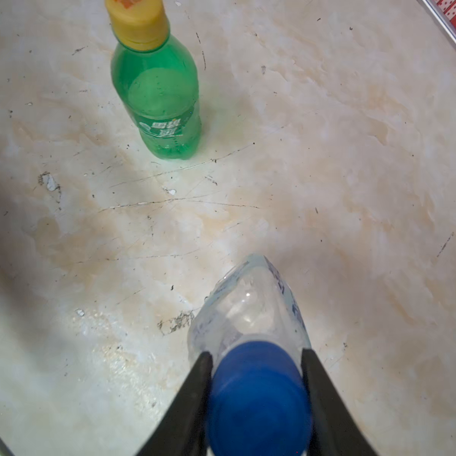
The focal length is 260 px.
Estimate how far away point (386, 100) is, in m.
0.358
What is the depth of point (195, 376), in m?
0.080
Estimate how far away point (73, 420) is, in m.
0.239
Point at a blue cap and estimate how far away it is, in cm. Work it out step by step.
Position in the image: (261, 376)
Endpoints: (209, 398), (307, 398)
Span in the image = 307 - 209 = 98 px
True span: about 2.8 cm
Depth = focal length * true span / span in the image = 260 * 2.8 / 98 = 7.4 cm
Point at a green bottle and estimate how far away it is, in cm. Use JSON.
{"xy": [152, 64], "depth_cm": 16.5}
